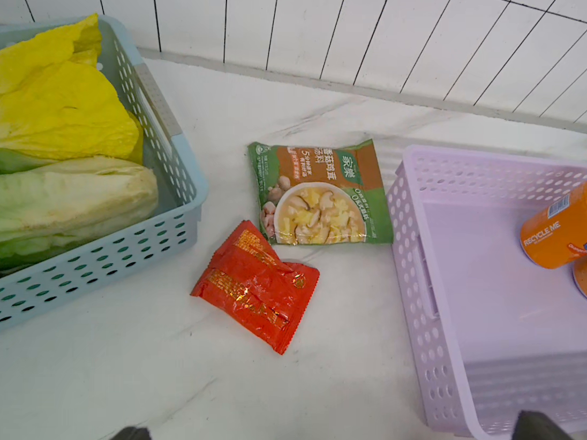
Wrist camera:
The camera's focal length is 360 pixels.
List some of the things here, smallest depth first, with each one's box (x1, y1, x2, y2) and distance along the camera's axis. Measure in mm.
1. red snack packet: [191, 221, 319, 355]; 321 mm
2. green snack packet: [248, 140, 393, 245]; 387 mm

